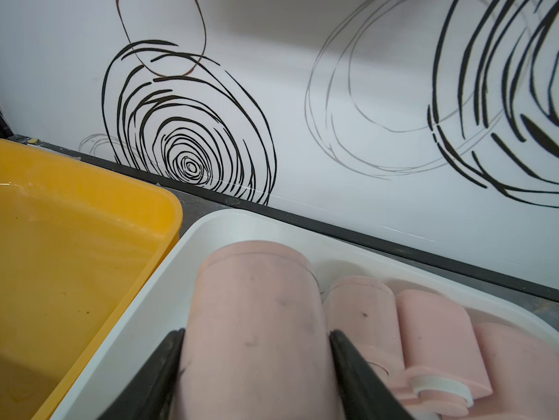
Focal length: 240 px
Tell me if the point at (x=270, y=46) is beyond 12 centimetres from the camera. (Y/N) Y
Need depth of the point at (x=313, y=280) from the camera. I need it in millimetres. ~95 millimetres
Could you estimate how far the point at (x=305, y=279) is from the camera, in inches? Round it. ~4 inches
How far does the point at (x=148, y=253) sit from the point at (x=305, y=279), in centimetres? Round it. ~26 centimetres
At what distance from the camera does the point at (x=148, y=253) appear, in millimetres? ~283 millimetres
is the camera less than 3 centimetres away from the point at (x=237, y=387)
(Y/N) N
